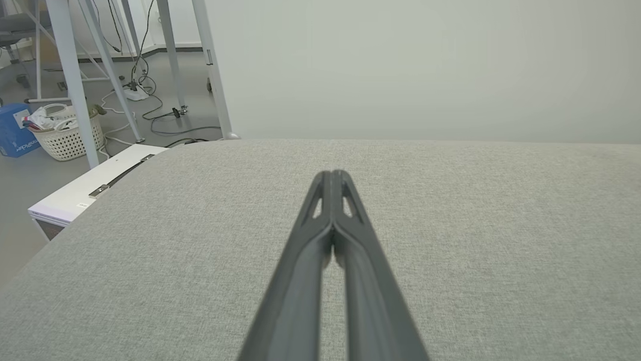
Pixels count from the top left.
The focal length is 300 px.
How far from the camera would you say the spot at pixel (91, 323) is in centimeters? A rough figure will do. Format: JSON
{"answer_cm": 24}

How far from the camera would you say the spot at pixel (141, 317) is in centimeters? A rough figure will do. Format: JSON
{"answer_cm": 24}

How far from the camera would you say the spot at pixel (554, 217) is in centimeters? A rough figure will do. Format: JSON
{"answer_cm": 30}

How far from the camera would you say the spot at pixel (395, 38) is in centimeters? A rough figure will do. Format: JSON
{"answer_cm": 58}

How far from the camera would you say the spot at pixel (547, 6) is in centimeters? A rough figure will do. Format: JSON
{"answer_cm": 50}

